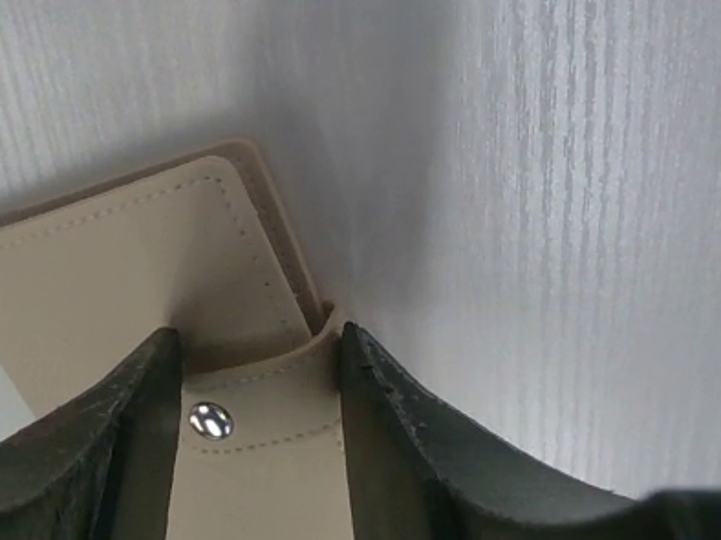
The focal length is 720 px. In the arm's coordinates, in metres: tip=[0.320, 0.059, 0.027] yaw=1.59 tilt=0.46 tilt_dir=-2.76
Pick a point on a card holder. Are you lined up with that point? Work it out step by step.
Card holder: at (136, 280)
Going straight down, the gripper lands at: (261, 346)
Offset right in the picture ≈ -0.027 m
Offset up in the picture ≈ 0.012 m
Picture right, in the arm's axes = (cos(yaw), sin(yaw)) = (cos(1.59), sin(1.59)) = (-0.019, 1.000)
Picture up, in the arm's axes = (-sin(yaw), cos(yaw)) = (-1.000, -0.019)
Move = offset right × picture right + offset up × picture up = -0.027 × (-0.019, 1.000) + 0.012 × (-1.000, -0.019) = (-0.011, -0.027) m
Target = tip + move = (0.320, 0.059) + (-0.011, -0.027) = (0.309, 0.032) m
Length of the move = √((-0.011)² + (-0.027)²) = 0.029 m
Lined up (within 0.02 m)? 0.029 ≥ 0.02, so no
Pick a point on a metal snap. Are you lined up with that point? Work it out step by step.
Metal snap: at (211, 421)
Going straight down, the gripper lands at: (261, 346)
Offset right in the picture ≈ -0.010 m
Offset up in the picture ≈ -0.019 m
Picture right, in the arm's axes = (cos(yaw), sin(yaw)) = (cos(1.59), sin(1.59)) = (-0.019, 1.000)
Picture up, in the arm's axes = (-sin(yaw), cos(yaw)) = (-1.000, -0.019)
Move = offset right × picture right + offset up × picture up = -0.010 × (-0.019, 1.000) + (-0.019) × (-1.000, -0.019) = (0.019, -0.010) m
Target = tip + move = (0.320, 0.059) + (0.019, -0.010) = (0.339, 0.049) m
Length of the move = √(0.019² + (-0.010)²) = 0.021 m
Lined up (within 0.02 m)? 0.021 ≥ 0.02, so no
